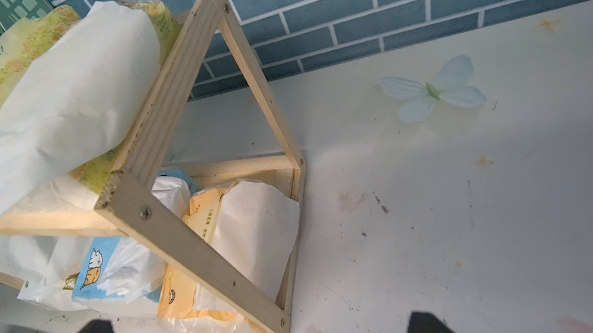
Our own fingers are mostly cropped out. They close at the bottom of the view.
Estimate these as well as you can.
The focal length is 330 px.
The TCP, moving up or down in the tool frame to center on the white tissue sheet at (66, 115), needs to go 3.4 cm up.
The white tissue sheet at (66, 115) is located 11.1 cm from the end effector's fingertips.
